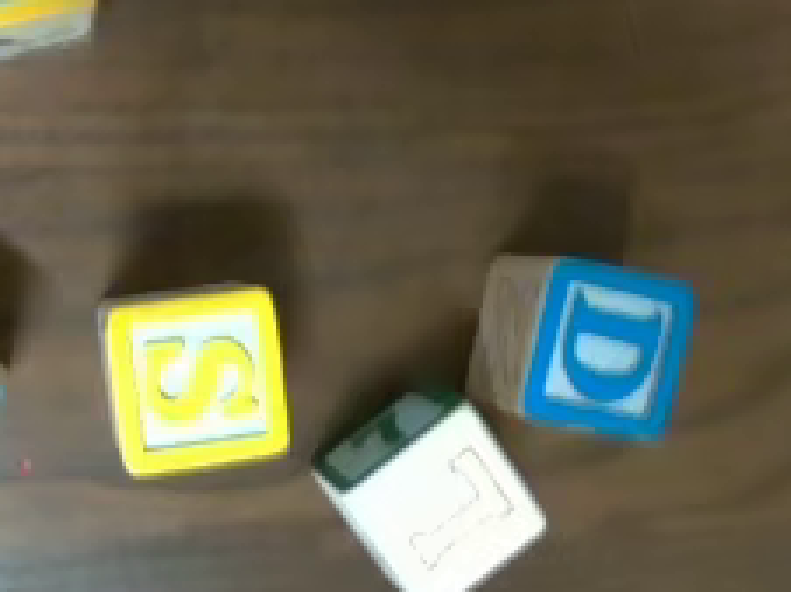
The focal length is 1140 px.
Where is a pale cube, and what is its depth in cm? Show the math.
Pixel: (435, 506)
Edges: (366, 545), (501, 445)
Span in the image = √((501 - 366)² + (545 - 445)²) = 168 px
Real span ≈ 3.1 cm
Distance = focal length × real span / span in the image = 1140 × 3.1 / 168 = 21.0 cm
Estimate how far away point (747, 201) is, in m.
0.247
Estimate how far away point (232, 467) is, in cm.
23.5
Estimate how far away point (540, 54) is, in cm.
23.2
